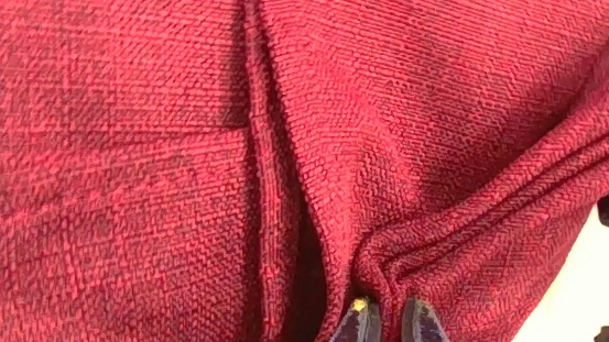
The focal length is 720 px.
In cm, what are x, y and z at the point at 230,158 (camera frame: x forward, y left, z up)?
(12.6, 1.2, 0.2)

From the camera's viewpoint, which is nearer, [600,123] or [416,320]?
[416,320]

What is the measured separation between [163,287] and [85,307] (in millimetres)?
13

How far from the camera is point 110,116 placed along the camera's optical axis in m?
0.115

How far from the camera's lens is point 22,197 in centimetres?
10.7

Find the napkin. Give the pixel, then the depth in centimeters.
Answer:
(9, 77), 10.6 centimeters

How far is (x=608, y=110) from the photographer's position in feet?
0.484

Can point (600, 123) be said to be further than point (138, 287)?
Yes

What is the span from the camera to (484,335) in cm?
14.9

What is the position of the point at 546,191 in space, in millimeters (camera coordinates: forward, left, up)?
(147, -52, -4)

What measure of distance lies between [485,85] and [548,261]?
41 millimetres

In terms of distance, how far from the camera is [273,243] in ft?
0.424

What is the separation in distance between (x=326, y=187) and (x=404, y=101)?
2.8cm

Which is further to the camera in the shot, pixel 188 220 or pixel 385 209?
pixel 385 209

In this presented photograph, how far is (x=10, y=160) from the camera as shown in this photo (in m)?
0.106

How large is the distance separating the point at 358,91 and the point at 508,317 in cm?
5.9

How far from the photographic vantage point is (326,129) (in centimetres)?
13.4

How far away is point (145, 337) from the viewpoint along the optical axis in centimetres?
11.9
